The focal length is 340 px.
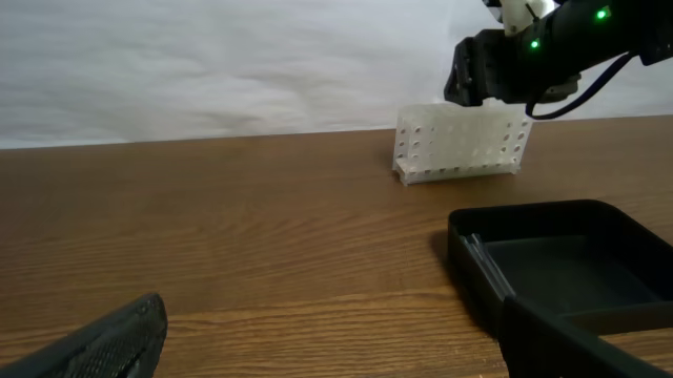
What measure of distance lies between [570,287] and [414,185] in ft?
0.709

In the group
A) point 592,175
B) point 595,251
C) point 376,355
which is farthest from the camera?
point 592,175

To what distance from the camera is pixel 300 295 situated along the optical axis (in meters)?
0.314

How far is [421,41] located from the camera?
567 millimetres

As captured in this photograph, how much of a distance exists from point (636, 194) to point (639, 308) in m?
0.275

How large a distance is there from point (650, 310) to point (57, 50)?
76.9 cm

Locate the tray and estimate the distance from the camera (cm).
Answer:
[462,227], 35.8 cm

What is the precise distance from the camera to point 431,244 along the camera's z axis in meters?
0.373

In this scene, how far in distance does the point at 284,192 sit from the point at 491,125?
294 millimetres

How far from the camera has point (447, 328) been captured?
283mm

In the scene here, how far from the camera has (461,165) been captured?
1.588 ft

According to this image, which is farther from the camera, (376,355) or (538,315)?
(376,355)

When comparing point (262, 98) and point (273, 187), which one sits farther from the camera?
point (262, 98)

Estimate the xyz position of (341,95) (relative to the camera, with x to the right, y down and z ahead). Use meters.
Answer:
(0.022, -0.168, 0.600)

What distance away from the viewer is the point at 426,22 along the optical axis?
0.552 m

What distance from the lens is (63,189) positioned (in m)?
0.472

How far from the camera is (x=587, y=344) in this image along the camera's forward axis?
0.067 metres

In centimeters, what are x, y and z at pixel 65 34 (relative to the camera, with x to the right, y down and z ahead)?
(-39.2, -23.3, 50.3)
